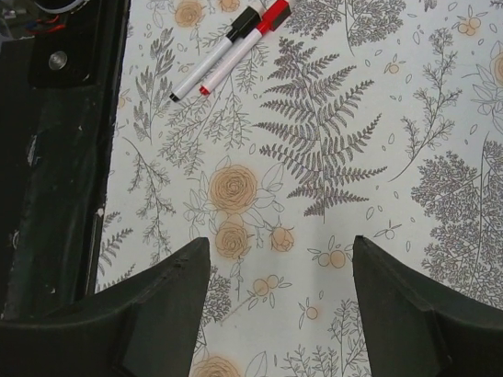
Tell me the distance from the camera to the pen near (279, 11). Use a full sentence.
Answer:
Seen from the camera, the pen near (279, 11) lies at a depth of 29.9 cm.
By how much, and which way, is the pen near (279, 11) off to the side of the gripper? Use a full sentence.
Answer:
Centering the tool tip on the pen near (279, 11) calls for a sideways translation of 0.4 cm to the left.
